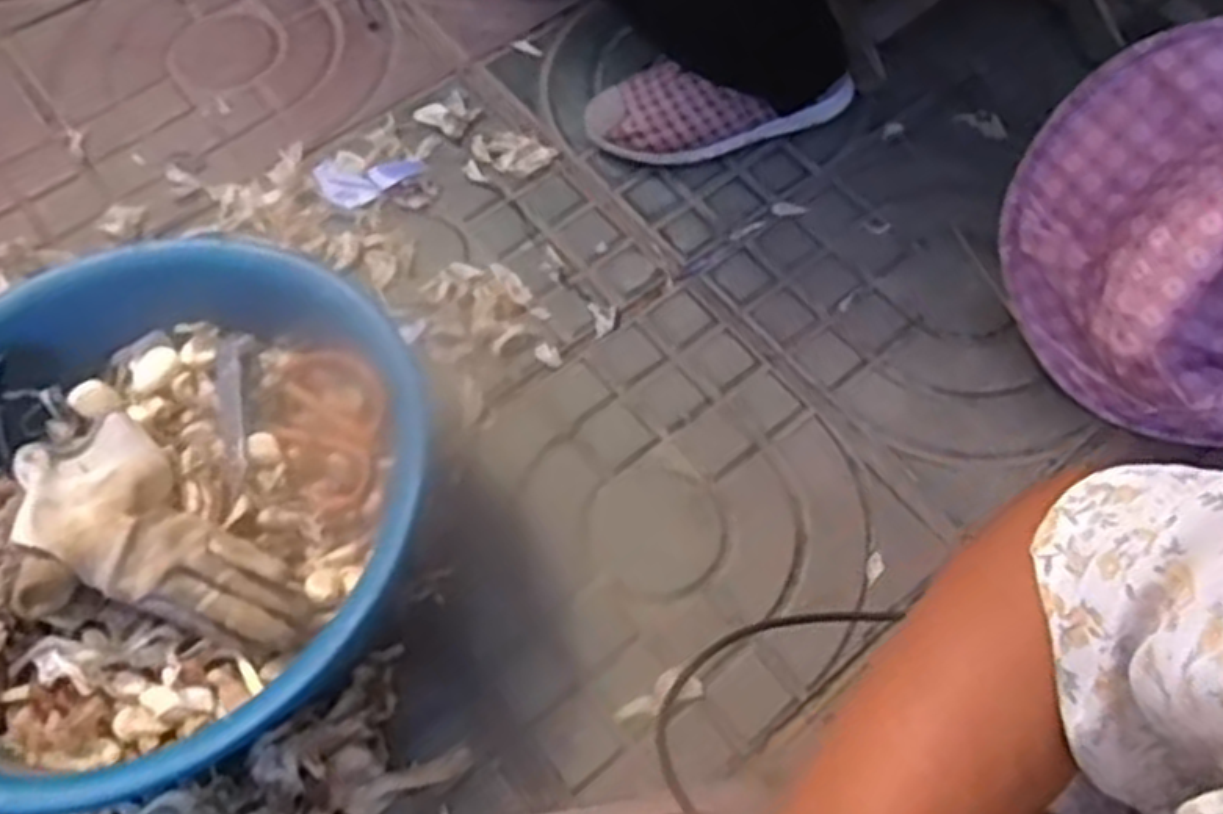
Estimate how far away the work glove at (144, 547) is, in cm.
62.3
